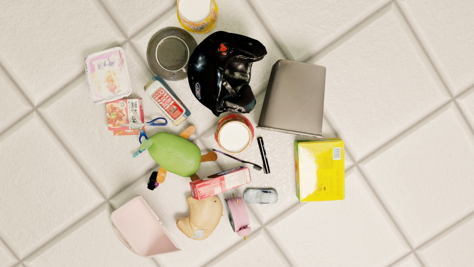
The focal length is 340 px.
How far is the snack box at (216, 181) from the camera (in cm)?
113.1
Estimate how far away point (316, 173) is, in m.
1.14
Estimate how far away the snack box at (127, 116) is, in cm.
114.8
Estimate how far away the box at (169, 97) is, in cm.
112.0
